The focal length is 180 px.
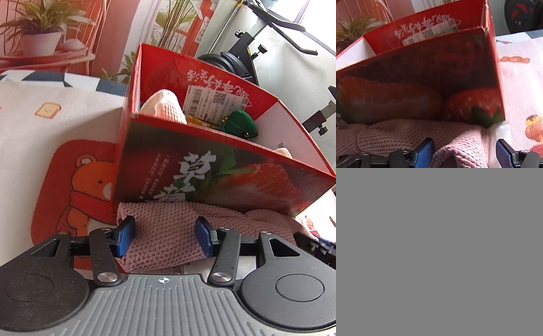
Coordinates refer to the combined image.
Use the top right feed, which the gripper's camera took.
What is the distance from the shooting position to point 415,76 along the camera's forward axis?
177 millimetres

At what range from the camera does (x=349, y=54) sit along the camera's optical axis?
37.1 cm

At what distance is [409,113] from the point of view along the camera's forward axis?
209 mm

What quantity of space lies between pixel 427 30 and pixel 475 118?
25.2cm

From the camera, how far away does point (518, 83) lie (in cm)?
26.9

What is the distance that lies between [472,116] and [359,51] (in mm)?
329

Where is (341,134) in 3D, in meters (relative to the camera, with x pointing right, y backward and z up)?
(-0.136, -0.216, -0.065)

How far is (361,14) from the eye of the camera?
76.7 cm

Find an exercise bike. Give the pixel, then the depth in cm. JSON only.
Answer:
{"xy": [540, 3], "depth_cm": 78.7}

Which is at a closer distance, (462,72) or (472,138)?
(472,138)

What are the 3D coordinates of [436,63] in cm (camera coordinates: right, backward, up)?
(-0.3, -16.4, 1.9)

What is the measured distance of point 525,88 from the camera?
253 millimetres

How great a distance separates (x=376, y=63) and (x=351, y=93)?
0.068 metres

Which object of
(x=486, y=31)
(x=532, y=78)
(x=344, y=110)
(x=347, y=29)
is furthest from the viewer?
(x=347, y=29)

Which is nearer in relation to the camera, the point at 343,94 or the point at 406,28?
the point at 343,94

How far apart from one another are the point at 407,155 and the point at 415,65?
0.309 feet

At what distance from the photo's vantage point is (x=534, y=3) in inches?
33.85

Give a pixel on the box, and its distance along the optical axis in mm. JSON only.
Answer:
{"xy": [414, 81], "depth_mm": 181}

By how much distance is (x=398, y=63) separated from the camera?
6.81 inches
